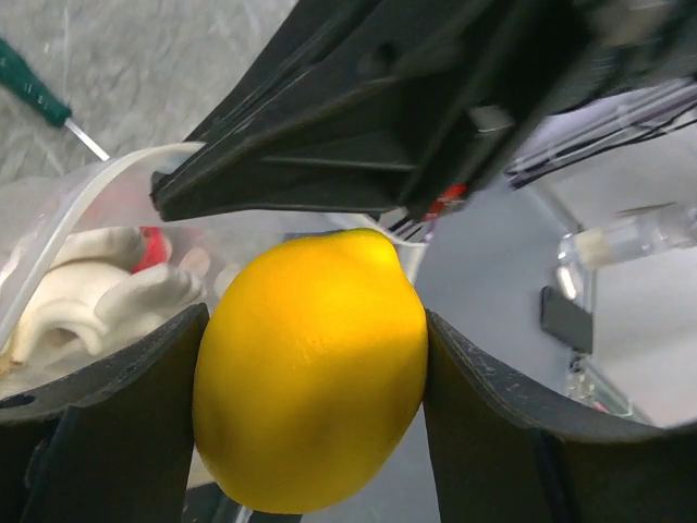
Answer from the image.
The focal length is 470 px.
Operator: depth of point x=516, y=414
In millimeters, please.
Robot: Roughly 71 millimeters.
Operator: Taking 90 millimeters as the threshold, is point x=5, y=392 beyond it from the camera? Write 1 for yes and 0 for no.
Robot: 1
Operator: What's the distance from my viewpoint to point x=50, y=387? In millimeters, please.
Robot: Roughly 82 millimeters.
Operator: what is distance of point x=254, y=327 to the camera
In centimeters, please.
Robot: Roughly 11 centimeters.
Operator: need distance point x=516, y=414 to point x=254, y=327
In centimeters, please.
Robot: Roughly 7 centimeters.
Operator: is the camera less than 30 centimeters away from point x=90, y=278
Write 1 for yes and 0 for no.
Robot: 1
